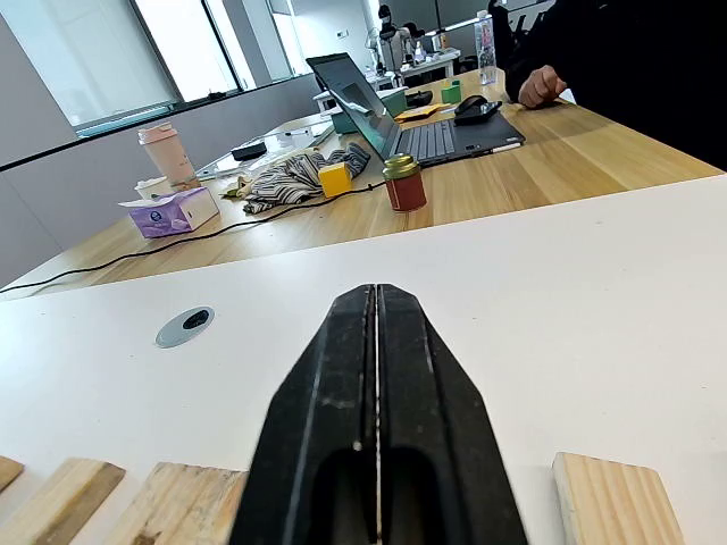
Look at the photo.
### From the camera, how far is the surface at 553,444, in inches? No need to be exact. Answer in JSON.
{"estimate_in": 7}

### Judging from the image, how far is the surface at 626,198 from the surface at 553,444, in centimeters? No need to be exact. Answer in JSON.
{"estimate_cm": 30}

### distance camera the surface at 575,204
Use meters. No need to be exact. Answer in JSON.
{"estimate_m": 0.37}

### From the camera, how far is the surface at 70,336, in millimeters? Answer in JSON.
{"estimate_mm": 423}

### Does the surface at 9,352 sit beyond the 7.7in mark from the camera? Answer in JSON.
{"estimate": true}

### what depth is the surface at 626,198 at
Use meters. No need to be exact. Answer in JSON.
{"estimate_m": 0.35}

